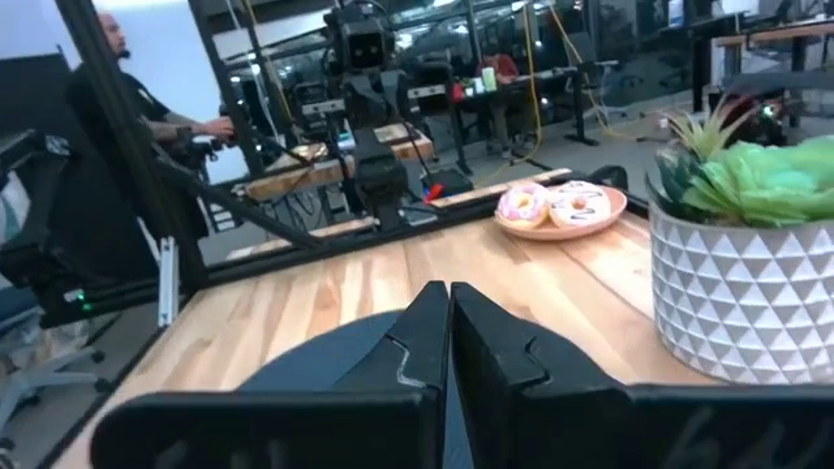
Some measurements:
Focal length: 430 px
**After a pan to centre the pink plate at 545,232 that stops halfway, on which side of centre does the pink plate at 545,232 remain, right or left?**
right

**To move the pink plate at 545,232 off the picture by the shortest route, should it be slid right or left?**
right

